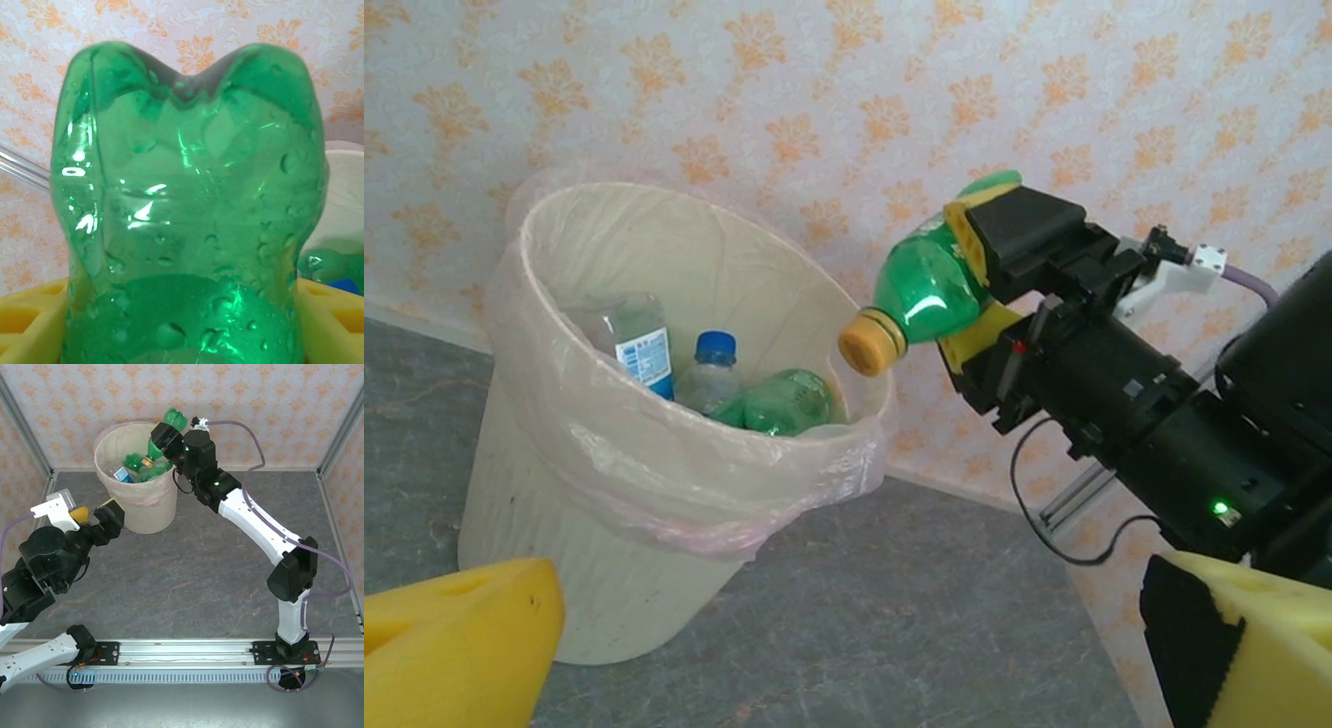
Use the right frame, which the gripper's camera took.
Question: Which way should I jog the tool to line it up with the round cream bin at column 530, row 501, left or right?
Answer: Left

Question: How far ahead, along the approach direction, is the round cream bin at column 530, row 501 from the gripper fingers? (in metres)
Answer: About 0.216 metres

